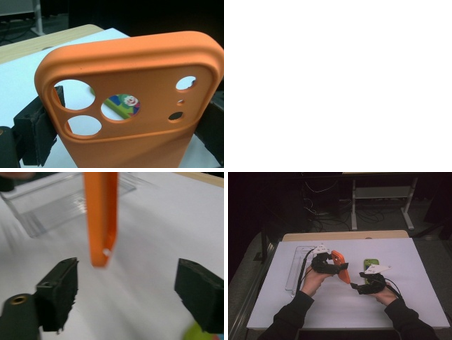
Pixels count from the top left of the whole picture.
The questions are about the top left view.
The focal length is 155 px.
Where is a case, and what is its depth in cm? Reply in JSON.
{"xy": [138, 142], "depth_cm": 8.4}
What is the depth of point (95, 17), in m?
1.510
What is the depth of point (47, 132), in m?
0.075
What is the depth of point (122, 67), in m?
0.053
